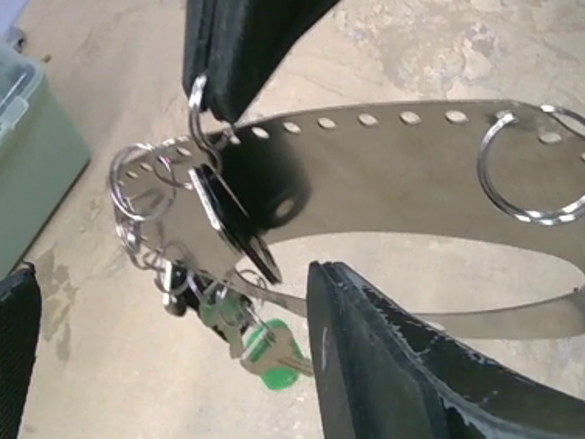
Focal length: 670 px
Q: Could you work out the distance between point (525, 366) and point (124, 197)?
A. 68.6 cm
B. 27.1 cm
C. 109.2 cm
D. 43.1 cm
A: B. 27.1 cm
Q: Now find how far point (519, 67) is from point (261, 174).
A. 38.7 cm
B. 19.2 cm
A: A. 38.7 cm
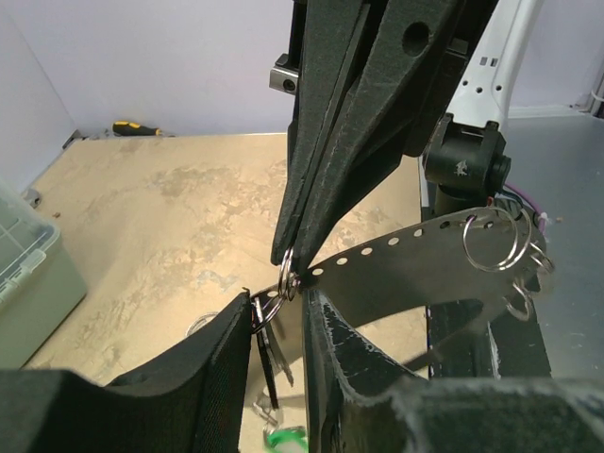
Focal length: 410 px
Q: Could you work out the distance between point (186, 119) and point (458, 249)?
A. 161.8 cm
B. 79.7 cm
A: B. 79.7 cm
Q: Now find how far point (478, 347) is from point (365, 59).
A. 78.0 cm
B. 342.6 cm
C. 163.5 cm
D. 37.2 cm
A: D. 37.2 cm
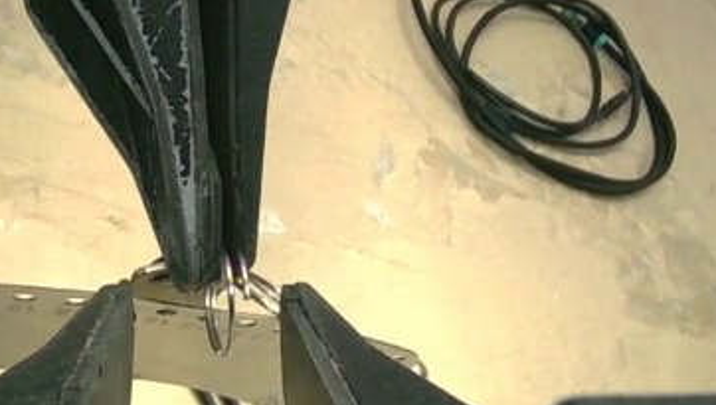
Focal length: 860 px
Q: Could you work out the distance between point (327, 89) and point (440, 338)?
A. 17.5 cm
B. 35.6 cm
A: A. 17.5 cm
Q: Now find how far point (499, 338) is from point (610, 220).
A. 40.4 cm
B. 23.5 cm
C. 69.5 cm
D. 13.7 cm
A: D. 13.7 cm
